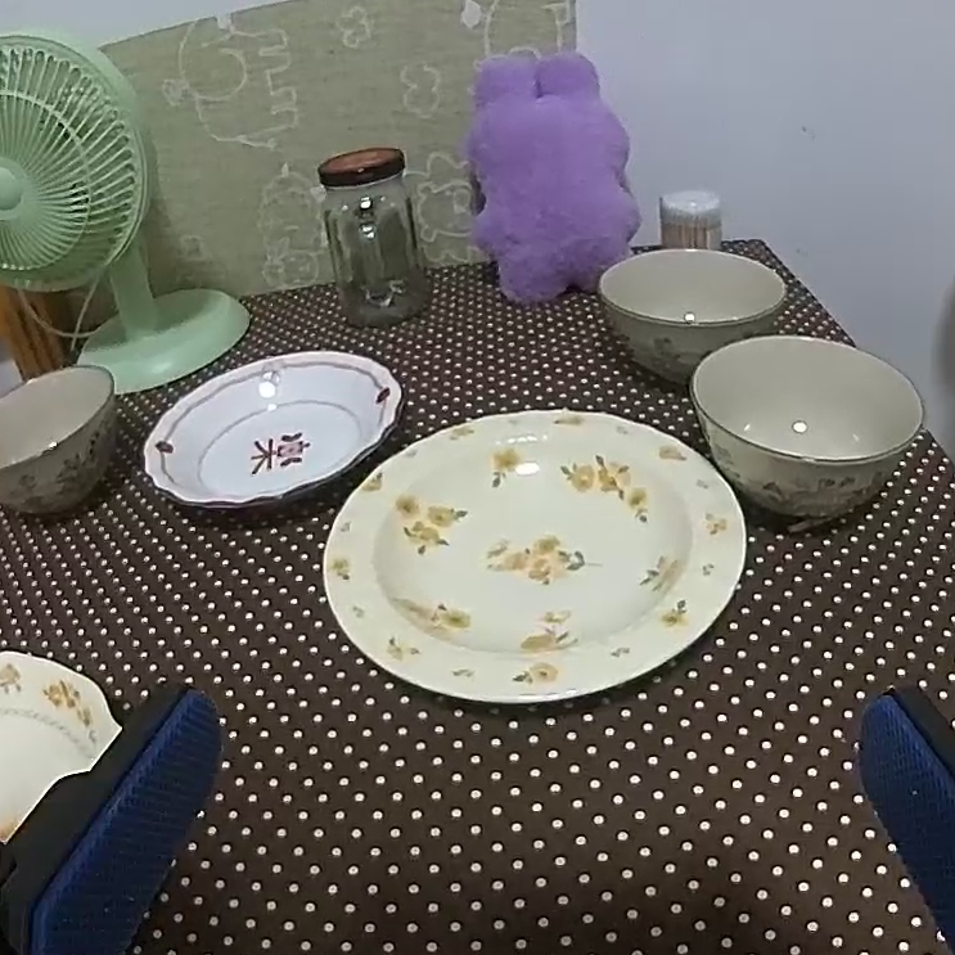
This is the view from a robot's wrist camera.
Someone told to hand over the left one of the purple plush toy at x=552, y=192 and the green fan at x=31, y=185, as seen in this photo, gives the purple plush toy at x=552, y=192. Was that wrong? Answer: yes
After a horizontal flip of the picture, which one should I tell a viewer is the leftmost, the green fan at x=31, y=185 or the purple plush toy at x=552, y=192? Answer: the purple plush toy
